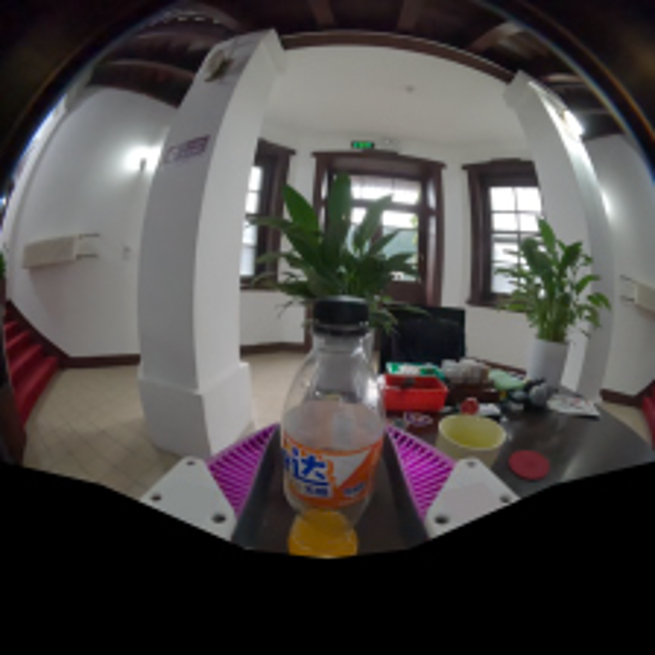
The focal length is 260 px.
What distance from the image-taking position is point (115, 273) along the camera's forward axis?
205.8cm

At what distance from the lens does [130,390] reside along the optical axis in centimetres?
176.7

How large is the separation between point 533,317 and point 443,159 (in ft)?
12.13

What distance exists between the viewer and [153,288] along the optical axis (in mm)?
1080

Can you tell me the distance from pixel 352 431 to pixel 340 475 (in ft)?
0.08

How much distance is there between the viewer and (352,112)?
8.469ft

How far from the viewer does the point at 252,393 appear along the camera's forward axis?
7.179ft

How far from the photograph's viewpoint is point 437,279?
336.3cm

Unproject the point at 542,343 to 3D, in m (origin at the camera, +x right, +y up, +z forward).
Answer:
(0.670, -0.055, 0.585)

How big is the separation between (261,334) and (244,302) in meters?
0.53

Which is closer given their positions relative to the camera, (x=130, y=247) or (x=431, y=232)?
(x=130, y=247)

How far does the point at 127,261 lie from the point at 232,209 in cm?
199.8

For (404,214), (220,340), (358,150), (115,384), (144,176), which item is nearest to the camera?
(220,340)

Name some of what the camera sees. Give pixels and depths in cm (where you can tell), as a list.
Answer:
- white pillar [209, 247]: 110.3 cm
- yellow bowl [469, 434]: 28.2 cm
- orange drink bottle [331, 434]: 10.6 cm
- dark table [574, 457]

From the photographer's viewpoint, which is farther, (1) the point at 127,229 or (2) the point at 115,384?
(1) the point at 127,229

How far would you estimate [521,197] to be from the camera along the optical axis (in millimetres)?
2491

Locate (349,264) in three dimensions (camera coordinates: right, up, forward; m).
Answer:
(0.047, 0.144, 0.585)

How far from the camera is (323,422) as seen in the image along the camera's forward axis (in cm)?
10.8
